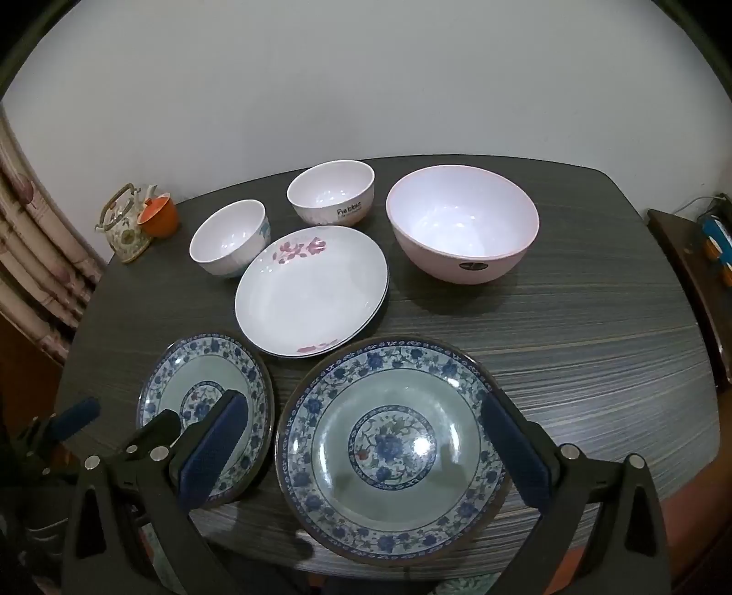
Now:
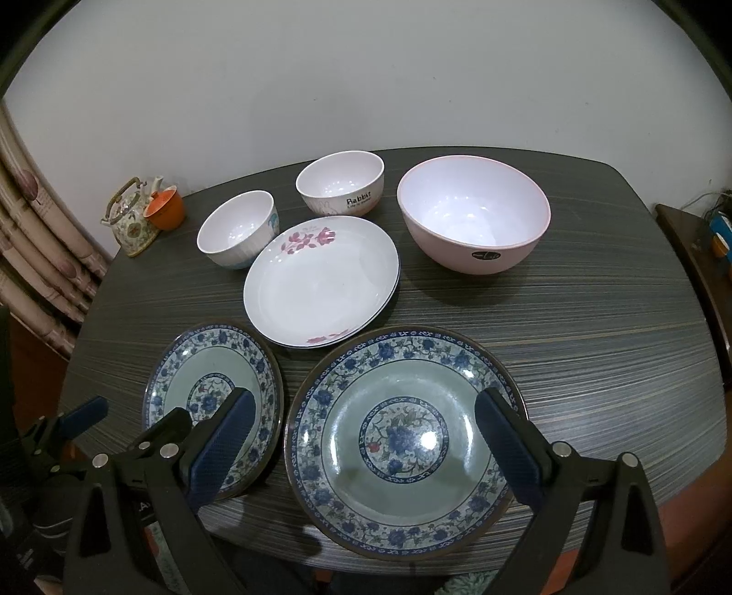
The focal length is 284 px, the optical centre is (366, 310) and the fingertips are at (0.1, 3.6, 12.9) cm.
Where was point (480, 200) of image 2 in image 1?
[469, 209]
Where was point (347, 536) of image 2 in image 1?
[337, 541]
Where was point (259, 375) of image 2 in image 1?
[251, 383]
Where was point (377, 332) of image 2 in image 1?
[366, 341]
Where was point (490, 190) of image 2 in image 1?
[479, 200]
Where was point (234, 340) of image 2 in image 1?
[226, 348]
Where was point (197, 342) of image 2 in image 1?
[190, 350]
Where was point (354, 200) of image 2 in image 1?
[344, 210]
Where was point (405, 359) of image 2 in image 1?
[393, 369]
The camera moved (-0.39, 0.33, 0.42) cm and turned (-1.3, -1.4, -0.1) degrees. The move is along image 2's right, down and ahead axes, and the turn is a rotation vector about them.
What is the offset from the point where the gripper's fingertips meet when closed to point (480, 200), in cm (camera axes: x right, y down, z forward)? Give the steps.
Match in image 1: (469, 209)
Lens distortion: too large to triangulate
Depth ~ 28.3 cm
Right of the camera ~ 12.8 cm
Down from the camera ~ -12.3 cm
Offset = (right, down, depth) - fingertips = (12.8, -12.3, 28.3) - (0.1, 3.6, 12.9) = (12.7, -15.9, 15.4) cm
Between the fingers? no
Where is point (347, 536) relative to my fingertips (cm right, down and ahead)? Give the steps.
Match in image 1: (337, 541)
Lens distortion: too large to triangulate
Depth ~ 16.1 cm
Right of the camera ~ -1.4 cm
Down from the camera ~ 16.8 cm
Offset = (right, down, depth) - fingertips = (-1.4, 16.8, 16.1) - (0.1, 3.6, 12.9) = (-1.5, 13.2, 3.2) cm
Between the fingers? no
